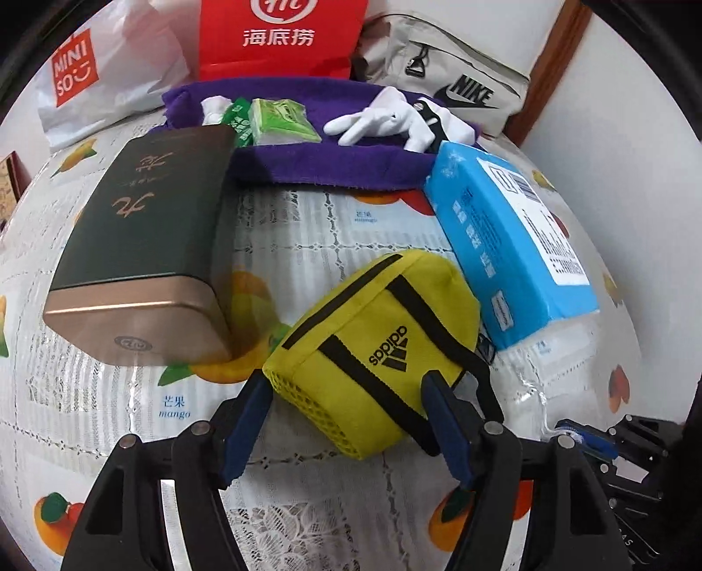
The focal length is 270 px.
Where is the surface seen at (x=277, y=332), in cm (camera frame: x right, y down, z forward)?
(-3.6, 1.4, 13.5)

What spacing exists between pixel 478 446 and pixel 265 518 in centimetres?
9.6

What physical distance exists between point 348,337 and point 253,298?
0.063m

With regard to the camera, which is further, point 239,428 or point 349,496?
point 349,496

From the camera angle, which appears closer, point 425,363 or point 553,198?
point 425,363

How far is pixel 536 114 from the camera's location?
1.440ft

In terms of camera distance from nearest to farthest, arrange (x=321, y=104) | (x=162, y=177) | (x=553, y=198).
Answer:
(x=162, y=177)
(x=321, y=104)
(x=553, y=198)

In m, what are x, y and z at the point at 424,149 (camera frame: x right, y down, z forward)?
(0.071, -0.143, 0.212)

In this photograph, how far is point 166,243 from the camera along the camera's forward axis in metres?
0.075

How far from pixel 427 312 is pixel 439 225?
0.113 m

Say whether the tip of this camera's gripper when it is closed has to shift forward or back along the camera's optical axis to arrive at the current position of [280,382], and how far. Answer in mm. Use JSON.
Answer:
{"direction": "back", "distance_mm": 29}

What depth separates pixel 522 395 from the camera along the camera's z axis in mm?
146

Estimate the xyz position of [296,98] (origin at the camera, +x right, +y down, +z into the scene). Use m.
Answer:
(-0.063, -0.261, 0.263)

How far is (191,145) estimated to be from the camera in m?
0.103

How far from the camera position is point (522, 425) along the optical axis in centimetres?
13.7

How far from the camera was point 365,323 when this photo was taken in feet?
0.370

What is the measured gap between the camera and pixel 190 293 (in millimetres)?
73

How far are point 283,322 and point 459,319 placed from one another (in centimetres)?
9.2

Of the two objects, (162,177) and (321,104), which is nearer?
(162,177)

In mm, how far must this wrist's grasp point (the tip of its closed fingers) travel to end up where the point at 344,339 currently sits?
31

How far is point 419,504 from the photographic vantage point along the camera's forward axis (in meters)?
0.106

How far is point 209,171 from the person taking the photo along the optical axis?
97mm

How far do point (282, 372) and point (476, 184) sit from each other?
16.3 cm

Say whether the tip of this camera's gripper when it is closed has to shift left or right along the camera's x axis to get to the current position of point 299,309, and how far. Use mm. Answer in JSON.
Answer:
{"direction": "left", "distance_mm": 25}

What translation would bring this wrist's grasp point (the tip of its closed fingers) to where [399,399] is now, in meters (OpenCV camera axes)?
(0.022, 0.005, -0.023)

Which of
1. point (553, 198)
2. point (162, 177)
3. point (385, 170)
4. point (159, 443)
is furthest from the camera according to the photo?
point (553, 198)
